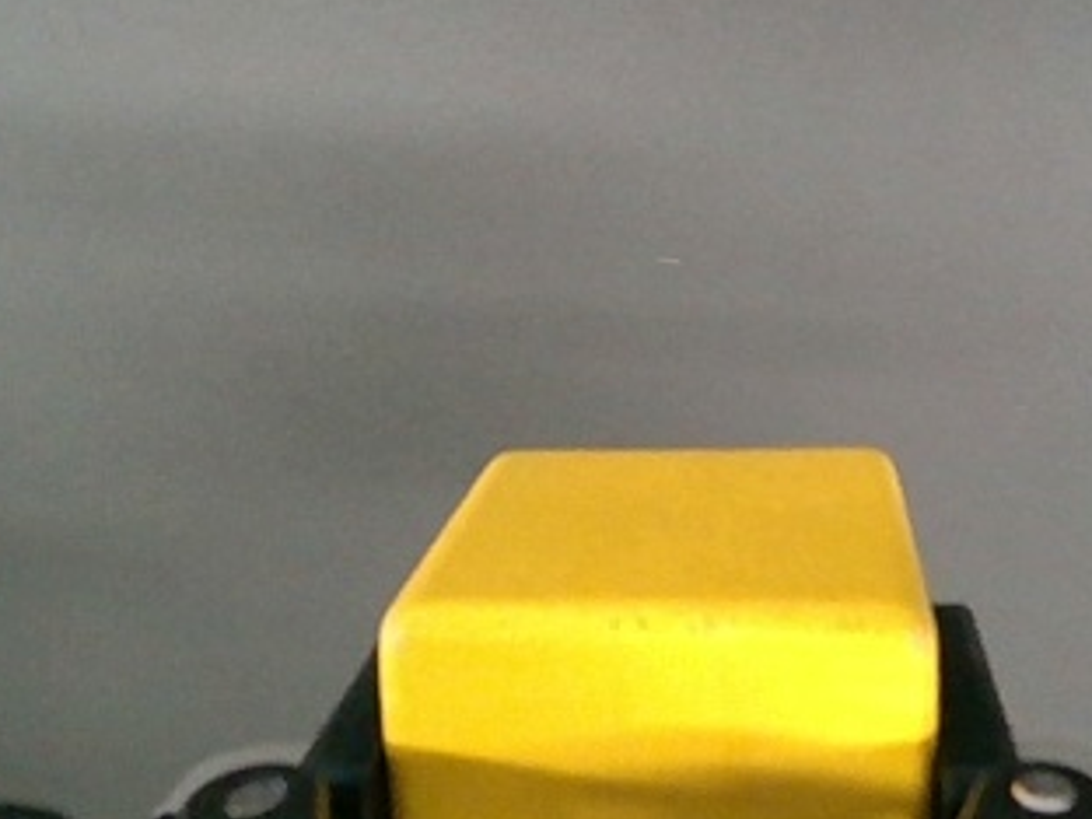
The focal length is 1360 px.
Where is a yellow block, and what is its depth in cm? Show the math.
Pixel: (659, 663)
Edge pixels: (390, 750), (932, 750)
Apparent size = 932 - 390 = 542 px
Actual size ≈ 4.9 cm
Distance from the camera = focal length · actual size / apparent size = 1360 · 4.9 / 542 = 12.3 cm
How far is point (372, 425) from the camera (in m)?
0.42
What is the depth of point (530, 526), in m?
0.14
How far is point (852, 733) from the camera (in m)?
0.12
